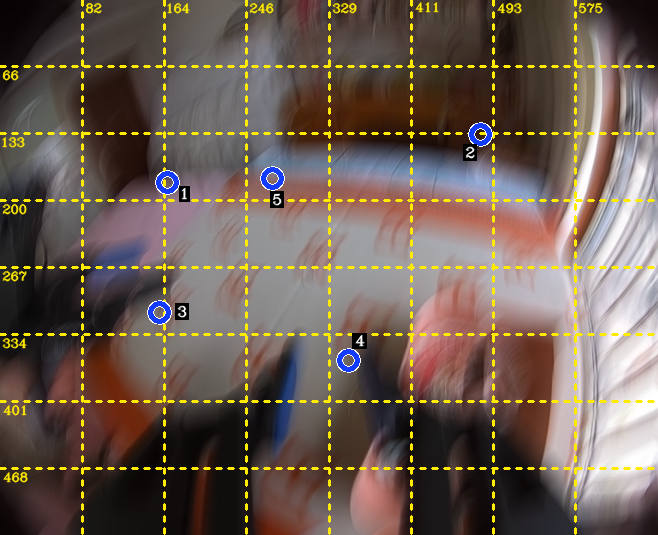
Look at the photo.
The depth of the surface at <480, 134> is 75.4 centimetres.
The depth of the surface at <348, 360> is 22.1 centimetres.
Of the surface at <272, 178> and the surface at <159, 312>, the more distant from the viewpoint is the surface at <272, 178>.
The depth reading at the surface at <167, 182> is 189.3 centimetres.
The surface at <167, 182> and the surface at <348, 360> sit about 250.9 centimetres from each other.
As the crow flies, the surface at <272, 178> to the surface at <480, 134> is 86.8 centimetres.
